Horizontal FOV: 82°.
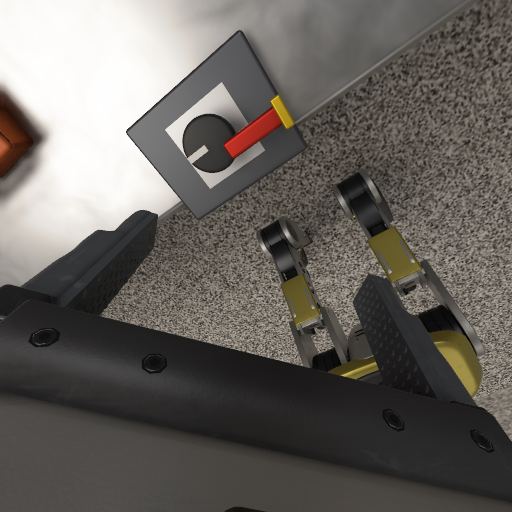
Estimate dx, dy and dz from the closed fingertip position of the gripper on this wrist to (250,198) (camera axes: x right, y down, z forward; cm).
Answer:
(-2.6, -24.6, 108.3)

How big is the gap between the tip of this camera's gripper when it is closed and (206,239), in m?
1.218

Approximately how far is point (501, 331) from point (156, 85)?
1.932 metres

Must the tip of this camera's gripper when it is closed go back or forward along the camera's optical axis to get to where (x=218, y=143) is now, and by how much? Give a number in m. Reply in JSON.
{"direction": "forward", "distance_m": 0.115}

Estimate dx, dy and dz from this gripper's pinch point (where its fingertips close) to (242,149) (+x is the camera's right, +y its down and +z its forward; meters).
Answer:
(-0.014, -0.094, 0.097)

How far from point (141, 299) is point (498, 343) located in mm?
1923

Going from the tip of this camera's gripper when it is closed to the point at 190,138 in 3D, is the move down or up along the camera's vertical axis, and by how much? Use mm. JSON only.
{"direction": "up", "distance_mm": 110}

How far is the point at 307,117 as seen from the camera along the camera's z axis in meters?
0.299

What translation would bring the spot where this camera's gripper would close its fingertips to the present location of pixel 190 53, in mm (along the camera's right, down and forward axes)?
(-65, -193, 122)

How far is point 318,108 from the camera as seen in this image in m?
0.293

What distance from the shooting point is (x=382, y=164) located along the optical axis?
1137mm

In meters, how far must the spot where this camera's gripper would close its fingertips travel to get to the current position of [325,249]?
1.226

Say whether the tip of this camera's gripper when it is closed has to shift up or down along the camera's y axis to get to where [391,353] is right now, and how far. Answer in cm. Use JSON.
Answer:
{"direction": "down", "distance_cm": 3.6}

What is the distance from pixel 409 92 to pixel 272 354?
4.605 feet

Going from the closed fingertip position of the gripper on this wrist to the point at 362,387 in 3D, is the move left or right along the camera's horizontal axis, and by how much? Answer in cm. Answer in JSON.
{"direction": "right", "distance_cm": 2.1}

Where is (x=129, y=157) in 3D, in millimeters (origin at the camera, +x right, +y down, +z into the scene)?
(-142, -110, 326)

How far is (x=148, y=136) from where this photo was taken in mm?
301

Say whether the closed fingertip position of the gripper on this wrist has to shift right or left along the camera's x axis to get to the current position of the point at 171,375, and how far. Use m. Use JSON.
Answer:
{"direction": "left", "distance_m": 0.019}

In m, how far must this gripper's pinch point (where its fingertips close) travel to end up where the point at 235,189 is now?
0.189

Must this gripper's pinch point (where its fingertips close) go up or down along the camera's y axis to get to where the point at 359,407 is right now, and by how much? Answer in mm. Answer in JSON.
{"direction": "down", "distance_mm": 29}
